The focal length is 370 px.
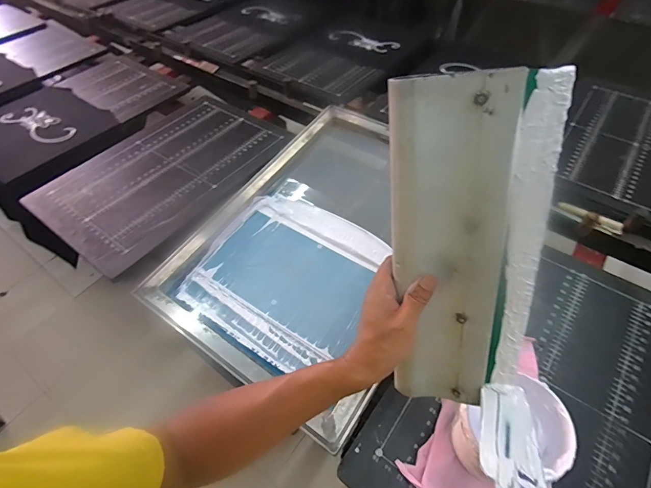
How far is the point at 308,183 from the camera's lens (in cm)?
87.6

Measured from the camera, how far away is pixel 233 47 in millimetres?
1347

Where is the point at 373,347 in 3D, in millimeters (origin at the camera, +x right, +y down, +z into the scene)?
(46, 99, 352)

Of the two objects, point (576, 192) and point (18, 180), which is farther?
point (18, 180)

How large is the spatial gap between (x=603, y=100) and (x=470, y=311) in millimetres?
1084

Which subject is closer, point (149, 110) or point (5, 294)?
point (149, 110)

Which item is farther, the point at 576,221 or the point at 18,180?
the point at 18,180

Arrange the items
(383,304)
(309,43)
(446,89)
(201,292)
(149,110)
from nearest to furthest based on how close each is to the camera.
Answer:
1. (446,89)
2. (383,304)
3. (201,292)
4. (149,110)
5. (309,43)

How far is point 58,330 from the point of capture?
61.65 inches

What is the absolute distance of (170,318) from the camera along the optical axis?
659mm

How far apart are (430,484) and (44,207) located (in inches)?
37.23

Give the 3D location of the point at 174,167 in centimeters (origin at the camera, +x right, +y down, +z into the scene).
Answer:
(-38.7, -19.8, 94.4)

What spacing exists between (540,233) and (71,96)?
1360 millimetres

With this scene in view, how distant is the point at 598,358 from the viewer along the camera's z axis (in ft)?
2.011

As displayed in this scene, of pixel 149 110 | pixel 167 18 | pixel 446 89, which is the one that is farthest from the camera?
pixel 167 18

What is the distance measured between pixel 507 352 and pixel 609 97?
42.99 inches

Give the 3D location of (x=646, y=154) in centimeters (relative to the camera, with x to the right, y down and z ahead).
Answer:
(80.1, -22.3, 91.6)

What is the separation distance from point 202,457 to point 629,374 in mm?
654

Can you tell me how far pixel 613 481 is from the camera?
50.4 centimetres

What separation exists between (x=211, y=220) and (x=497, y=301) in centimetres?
60.8

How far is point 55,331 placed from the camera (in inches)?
61.51

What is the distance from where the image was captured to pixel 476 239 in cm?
32.7

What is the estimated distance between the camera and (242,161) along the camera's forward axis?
37.60 inches
